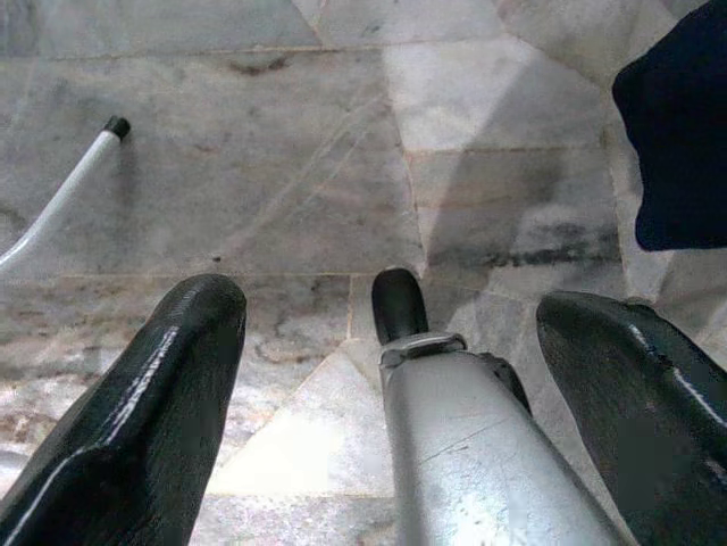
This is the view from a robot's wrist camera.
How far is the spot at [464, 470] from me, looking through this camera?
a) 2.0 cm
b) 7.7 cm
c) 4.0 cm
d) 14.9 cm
d
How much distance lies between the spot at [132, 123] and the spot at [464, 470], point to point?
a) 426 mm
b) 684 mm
b
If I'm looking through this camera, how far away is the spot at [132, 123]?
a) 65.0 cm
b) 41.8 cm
a
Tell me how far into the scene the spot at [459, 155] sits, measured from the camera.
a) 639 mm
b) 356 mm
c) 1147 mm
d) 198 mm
a
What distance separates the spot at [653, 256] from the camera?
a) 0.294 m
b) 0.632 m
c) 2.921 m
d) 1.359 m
b
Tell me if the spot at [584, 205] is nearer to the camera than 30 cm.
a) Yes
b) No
b
